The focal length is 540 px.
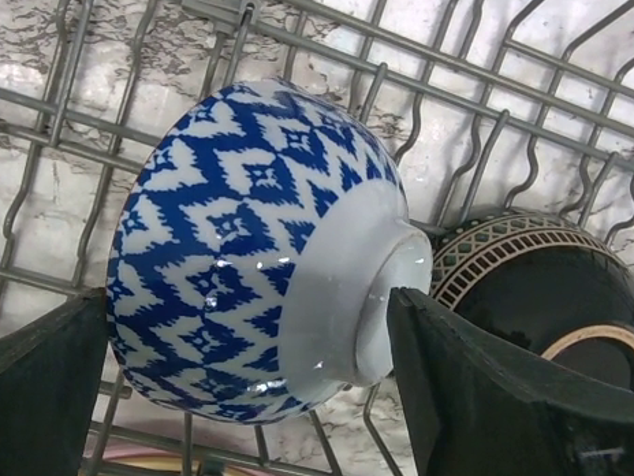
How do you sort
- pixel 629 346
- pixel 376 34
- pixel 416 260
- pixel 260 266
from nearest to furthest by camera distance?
pixel 260 266, pixel 416 260, pixel 629 346, pixel 376 34

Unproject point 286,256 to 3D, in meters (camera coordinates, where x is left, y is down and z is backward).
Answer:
(0.008, 0.004, -0.128)

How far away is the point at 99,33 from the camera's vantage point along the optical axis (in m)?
0.203

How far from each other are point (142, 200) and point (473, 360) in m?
0.078

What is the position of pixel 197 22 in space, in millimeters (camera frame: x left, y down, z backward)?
(48, -86, -211)

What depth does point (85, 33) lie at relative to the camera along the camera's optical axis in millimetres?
198

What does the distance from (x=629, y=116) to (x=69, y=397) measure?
10.44 inches

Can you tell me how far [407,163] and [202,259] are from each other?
142 millimetres

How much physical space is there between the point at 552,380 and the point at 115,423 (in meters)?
0.210

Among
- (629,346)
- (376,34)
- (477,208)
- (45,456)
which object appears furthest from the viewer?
(477,208)

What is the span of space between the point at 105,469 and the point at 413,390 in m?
0.103

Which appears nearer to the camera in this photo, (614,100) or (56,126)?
(56,126)

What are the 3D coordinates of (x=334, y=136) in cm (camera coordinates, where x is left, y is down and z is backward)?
(-0.4, -2.7, -14.3)

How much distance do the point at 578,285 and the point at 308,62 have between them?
138mm

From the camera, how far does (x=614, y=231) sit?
270 millimetres

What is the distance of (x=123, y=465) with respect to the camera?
17.1cm

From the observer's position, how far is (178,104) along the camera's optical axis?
21.5 centimetres

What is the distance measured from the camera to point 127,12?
20.4cm

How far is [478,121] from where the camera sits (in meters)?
0.243

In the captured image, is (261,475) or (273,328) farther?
(261,475)

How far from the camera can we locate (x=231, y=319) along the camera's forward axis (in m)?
0.128

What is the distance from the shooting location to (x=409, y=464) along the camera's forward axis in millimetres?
278

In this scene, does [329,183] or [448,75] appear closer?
[329,183]
